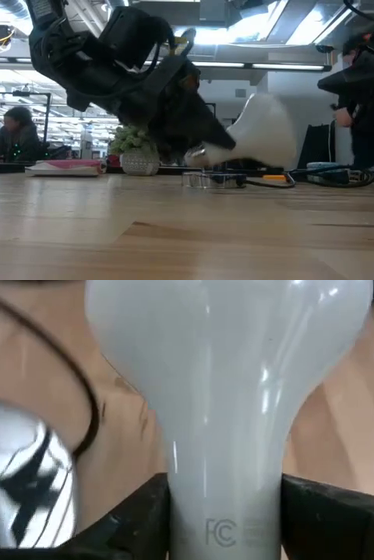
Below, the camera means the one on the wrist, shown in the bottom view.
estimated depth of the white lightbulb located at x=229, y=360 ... 4 inches
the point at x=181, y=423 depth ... 4 inches
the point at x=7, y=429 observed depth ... 6 inches
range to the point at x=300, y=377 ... 4 inches
